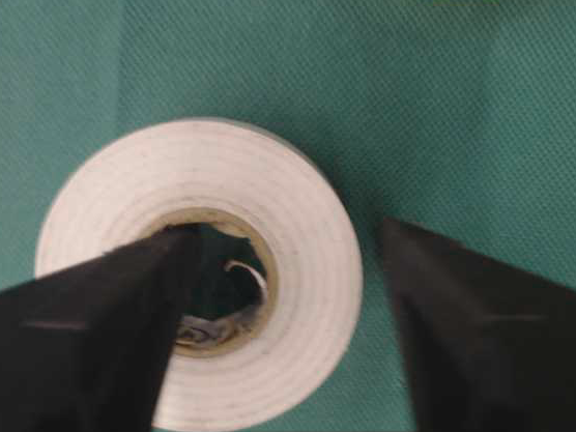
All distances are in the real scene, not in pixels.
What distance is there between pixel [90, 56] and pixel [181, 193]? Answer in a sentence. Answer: The Euclidean distance from pixel [90, 56] to pixel [181, 193] measures 4.2 cm.
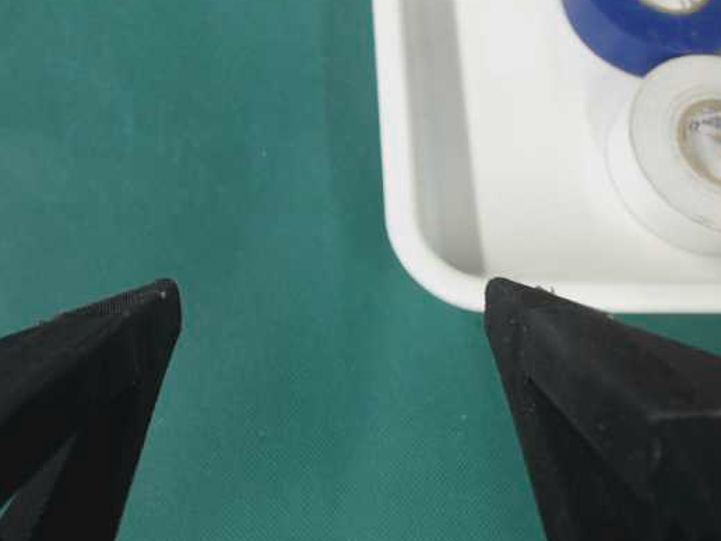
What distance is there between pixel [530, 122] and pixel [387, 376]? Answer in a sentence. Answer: The Euclidean distance from pixel [530, 122] to pixel [387, 376] measures 11.9 cm.
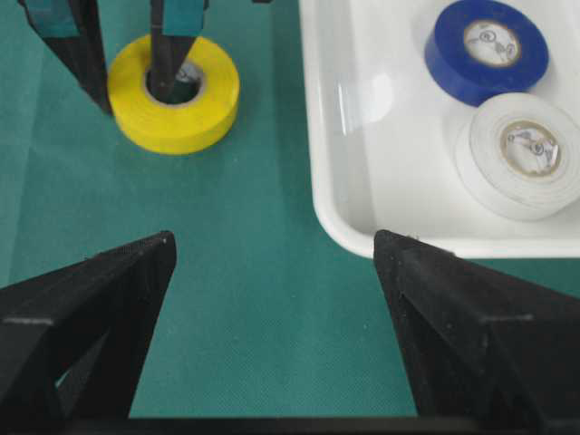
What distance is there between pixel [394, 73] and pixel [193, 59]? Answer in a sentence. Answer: The Euclidean distance from pixel [394, 73] to pixel [193, 59] measures 12.7 cm.
